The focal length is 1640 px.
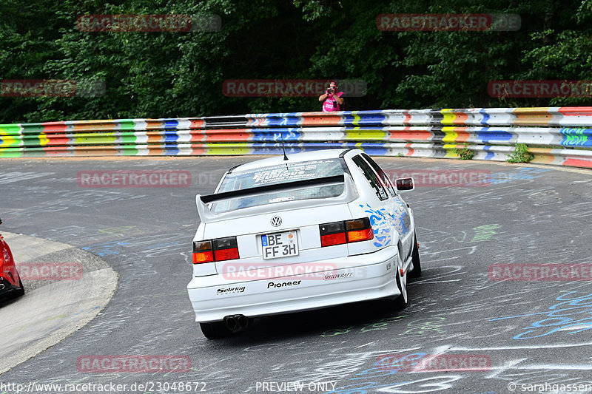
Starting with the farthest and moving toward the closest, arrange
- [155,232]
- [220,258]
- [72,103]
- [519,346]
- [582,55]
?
[72,103], [582,55], [155,232], [220,258], [519,346]

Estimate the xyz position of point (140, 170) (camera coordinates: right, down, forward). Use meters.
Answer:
(-4.18, -0.72, 44.12)

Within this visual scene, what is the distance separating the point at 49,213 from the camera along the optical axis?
33.0 m

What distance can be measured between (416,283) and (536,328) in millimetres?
4670

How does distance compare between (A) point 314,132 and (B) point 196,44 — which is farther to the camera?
(B) point 196,44

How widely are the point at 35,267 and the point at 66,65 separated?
4377 cm

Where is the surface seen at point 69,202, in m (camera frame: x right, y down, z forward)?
(-4.87, 0.13, 35.28)

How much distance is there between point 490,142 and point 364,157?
1815 centimetres

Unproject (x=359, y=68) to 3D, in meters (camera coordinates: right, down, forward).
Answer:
(2.06, -4.20, 53.56)

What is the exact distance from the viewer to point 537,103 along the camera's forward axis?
1880 inches

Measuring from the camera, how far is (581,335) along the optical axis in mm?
11078

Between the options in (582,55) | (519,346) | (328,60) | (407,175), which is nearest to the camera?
(519,346)

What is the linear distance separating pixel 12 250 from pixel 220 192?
12386mm

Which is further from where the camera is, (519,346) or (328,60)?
(328,60)

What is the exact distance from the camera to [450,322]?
12.8 meters

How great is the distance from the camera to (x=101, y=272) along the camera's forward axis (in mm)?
21922

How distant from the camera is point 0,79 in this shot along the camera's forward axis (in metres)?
69.2

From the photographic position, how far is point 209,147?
49531 millimetres

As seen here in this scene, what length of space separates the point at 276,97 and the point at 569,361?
4814 cm

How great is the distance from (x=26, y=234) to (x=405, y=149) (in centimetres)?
1363

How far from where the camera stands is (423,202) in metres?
26.1

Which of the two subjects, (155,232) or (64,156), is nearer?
(155,232)

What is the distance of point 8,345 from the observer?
16109mm
